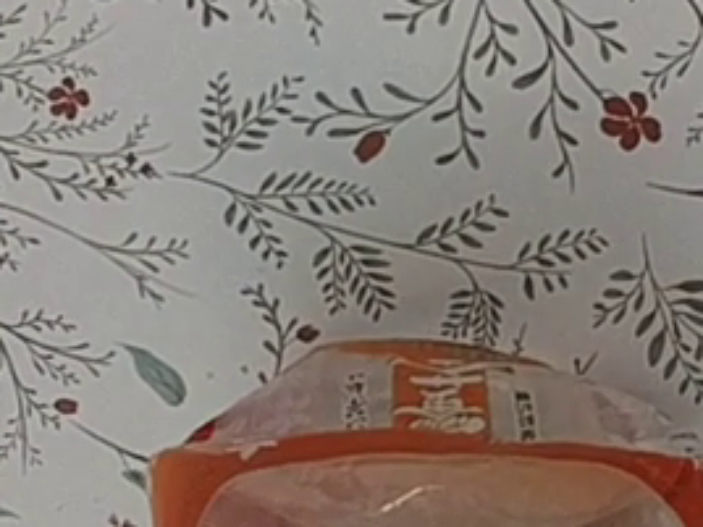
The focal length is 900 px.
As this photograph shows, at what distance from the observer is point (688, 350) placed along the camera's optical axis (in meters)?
0.26

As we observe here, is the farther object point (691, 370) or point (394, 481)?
point (691, 370)

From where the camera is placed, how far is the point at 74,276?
28.5 cm

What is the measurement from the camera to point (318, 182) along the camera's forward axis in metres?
0.27

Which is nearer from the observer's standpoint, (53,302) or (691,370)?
(691,370)

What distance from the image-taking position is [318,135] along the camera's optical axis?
27.4 centimetres

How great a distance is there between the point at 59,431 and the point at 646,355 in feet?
0.64

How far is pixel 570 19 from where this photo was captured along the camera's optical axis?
264 millimetres

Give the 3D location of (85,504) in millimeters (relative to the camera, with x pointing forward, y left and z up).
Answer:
(287, 92, -79)

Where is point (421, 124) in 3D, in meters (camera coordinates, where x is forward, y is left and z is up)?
(0.270, -0.021, 0.042)

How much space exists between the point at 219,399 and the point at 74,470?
0.191ft

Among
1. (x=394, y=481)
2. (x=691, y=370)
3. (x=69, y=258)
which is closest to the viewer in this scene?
(x=394, y=481)

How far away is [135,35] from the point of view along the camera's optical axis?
28.1 cm

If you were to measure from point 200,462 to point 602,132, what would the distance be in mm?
175

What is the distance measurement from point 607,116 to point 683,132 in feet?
0.08

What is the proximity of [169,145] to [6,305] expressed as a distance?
0.08m

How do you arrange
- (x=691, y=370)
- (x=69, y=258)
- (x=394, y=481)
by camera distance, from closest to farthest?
1. (x=394, y=481)
2. (x=691, y=370)
3. (x=69, y=258)

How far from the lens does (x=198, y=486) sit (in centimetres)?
13.7

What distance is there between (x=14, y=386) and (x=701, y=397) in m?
0.23

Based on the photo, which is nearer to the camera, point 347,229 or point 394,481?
point 394,481

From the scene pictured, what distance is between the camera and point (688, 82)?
0.26 m

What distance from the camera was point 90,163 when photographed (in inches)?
11.16

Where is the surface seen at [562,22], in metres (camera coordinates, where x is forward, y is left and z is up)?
(0.264, -0.063, 0.075)
